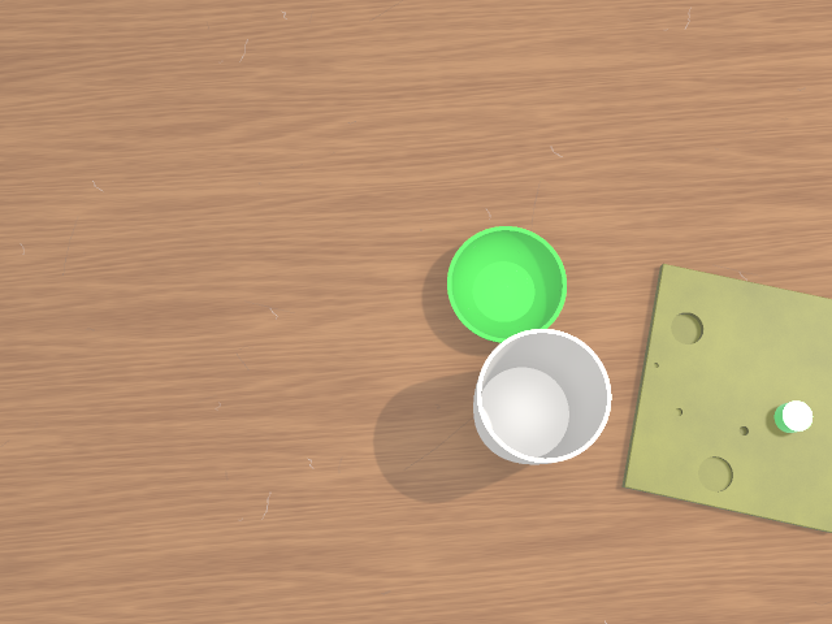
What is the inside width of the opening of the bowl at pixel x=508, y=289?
8.1 cm.
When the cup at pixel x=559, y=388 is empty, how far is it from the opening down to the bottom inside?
11.7 cm.
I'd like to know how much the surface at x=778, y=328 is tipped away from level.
0 deg.
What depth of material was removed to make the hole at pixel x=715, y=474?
0.4 cm.
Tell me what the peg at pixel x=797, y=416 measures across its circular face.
2.2 cm.
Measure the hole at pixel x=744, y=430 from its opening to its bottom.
0.5 cm.
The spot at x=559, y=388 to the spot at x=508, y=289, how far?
8.3 cm.
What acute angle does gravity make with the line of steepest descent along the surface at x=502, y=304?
90 deg.
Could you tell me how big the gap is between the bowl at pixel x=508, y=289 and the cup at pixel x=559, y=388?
1.0 cm.
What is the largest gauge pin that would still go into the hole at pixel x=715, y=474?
2.5 cm.
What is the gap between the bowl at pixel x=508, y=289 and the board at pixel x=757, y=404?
7.3 cm.
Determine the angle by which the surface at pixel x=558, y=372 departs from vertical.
4 deg.
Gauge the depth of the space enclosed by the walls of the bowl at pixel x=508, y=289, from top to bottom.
2.6 cm.
